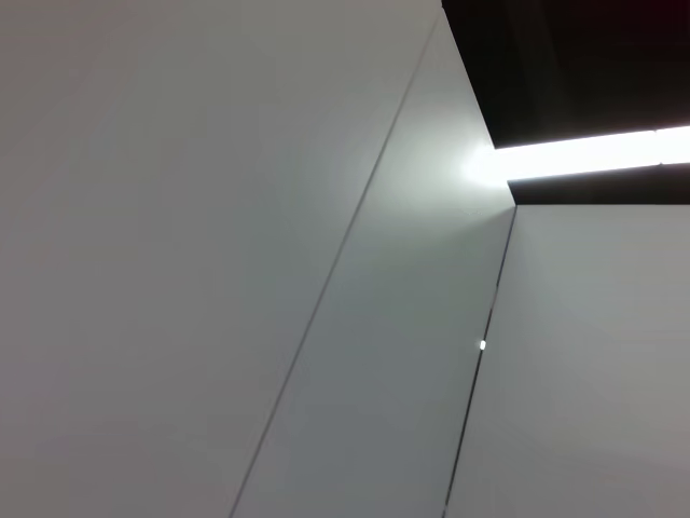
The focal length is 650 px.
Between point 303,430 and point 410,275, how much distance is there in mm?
269

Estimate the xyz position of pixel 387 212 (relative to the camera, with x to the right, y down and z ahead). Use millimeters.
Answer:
(57, -58, 756)

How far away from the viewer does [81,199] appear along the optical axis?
0.415 m

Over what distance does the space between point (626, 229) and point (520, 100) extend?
1984mm

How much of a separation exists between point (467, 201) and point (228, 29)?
1.737 ft

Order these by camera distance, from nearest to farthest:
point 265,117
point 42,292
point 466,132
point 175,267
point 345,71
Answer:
point 42,292 < point 175,267 < point 265,117 < point 345,71 < point 466,132

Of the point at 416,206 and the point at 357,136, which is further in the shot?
the point at 416,206

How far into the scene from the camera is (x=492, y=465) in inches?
34.33

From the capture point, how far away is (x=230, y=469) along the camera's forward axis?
517 mm

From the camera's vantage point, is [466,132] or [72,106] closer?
[72,106]

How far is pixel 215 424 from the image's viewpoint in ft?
1.657

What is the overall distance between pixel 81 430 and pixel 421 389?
1.590 ft

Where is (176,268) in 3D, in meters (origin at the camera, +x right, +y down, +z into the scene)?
(-0.117, 0.005, 0.478)

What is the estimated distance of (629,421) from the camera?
0.820m

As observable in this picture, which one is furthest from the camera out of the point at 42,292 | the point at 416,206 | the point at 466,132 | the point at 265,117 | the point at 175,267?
the point at 466,132

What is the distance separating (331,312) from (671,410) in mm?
458

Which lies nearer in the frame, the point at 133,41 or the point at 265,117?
the point at 133,41

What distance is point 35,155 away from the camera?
39.0 cm

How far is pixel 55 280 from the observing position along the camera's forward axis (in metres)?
0.398

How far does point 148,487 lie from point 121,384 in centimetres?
7.5

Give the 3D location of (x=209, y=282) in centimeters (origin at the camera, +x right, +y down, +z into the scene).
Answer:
(-9.9, 1.6, 50.5)

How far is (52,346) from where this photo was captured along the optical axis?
39.5 cm

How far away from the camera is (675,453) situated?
2.523 ft
